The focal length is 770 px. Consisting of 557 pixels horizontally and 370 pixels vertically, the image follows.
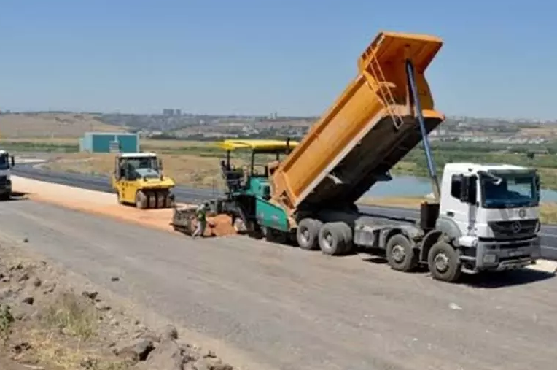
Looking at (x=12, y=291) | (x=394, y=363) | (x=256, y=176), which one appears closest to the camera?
(x=394, y=363)

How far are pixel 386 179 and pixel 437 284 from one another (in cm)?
503

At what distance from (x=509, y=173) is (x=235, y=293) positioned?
6756mm

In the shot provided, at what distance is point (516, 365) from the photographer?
1150 cm

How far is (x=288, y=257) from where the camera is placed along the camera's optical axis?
20.8m

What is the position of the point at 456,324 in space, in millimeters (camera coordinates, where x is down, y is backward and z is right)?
(2501, -13802, 3185)

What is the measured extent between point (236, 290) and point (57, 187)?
32.6 metres

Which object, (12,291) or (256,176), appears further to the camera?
(256,176)

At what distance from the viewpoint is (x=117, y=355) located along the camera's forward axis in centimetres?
1047

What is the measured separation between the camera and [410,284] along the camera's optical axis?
1726 cm

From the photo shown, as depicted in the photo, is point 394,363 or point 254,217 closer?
point 394,363

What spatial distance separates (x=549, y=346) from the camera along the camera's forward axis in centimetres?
1253

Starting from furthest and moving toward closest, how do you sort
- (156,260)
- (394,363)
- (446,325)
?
(156,260) > (446,325) > (394,363)

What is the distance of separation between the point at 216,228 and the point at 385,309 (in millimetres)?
11454

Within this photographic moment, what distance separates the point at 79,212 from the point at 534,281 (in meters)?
20.4

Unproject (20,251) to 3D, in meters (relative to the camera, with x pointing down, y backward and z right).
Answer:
(1.88, -21.55, -7.30)

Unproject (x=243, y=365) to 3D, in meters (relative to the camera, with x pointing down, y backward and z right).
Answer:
(2.69, -11.40, -0.52)

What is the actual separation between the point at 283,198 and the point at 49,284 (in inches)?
313

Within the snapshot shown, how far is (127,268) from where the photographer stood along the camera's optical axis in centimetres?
1878

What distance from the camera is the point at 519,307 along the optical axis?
49.9 ft

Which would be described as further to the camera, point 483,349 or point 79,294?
point 79,294

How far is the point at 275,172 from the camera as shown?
2272cm

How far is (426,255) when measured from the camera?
1818 cm
